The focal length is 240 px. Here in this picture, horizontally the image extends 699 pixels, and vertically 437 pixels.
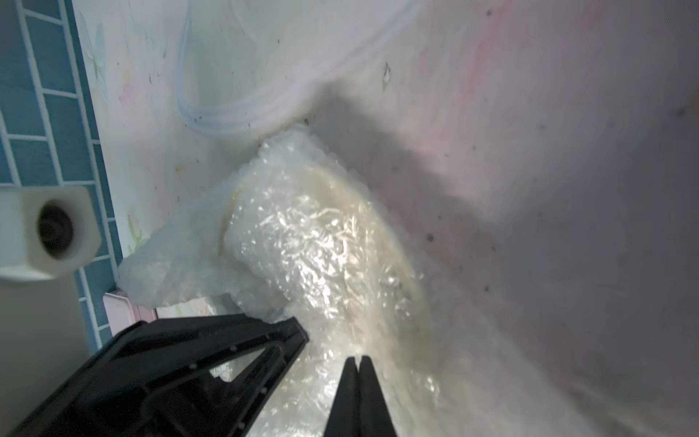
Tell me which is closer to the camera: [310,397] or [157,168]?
[310,397]

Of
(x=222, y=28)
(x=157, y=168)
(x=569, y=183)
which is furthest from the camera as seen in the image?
(x=157, y=168)

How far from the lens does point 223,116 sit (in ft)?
0.551

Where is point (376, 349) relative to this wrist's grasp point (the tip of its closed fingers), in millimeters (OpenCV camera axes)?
(7, 2, 15)

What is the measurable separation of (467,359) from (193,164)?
231 millimetres

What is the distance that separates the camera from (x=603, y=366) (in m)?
0.073

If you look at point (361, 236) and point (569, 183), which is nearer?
point (569, 183)

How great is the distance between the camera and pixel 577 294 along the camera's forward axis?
74 mm

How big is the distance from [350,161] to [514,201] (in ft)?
0.214

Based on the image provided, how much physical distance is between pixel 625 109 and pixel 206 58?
214mm

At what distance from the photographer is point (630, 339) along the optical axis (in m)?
0.069

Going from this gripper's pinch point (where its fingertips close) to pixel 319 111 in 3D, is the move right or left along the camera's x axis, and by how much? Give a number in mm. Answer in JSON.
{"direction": "left", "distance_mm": 19}

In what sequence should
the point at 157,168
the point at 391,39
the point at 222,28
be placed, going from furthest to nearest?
the point at 157,168
the point at 222,28
the point at 391,39

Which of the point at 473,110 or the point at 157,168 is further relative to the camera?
the point at 157,168

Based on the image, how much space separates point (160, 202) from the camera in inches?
10.48

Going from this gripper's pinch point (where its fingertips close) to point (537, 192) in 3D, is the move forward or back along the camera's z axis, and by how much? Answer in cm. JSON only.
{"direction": "back", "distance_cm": 1.9}

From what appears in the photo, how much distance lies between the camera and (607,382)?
7.3cm

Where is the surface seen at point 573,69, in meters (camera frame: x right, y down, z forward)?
(0.062, -0.039, 0.067)

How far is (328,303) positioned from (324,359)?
30 mm

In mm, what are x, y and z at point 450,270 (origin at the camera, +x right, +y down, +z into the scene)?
(39, 17, 94)

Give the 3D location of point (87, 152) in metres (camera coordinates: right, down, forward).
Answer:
(-0.431, -0.107, 0.403)

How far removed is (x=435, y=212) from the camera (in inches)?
3.72

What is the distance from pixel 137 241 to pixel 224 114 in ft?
0.987

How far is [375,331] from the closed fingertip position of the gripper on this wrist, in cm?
1.7

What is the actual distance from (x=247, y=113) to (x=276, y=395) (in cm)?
15.5

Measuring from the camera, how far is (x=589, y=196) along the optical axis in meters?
0.069

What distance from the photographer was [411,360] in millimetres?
104
